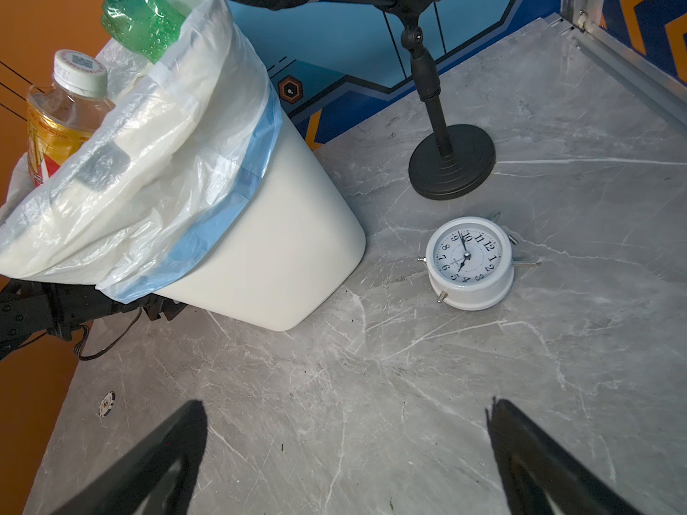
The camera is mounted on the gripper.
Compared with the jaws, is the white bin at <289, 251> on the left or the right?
Left
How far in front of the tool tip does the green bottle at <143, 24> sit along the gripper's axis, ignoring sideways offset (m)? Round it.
0.27 m
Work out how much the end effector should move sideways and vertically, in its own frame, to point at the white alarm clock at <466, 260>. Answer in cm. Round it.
Right by 13 cm, down by 6 cm
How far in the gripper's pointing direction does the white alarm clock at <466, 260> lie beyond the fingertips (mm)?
199 mm
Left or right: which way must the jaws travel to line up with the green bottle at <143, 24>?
Left
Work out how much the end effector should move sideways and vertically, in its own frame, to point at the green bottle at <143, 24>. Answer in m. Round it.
Left by 0.18 m, up by 0.14 m
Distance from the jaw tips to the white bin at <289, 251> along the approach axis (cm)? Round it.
21 cm
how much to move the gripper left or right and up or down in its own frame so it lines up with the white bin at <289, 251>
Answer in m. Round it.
Left by 0.06 m, down by 0.05 m
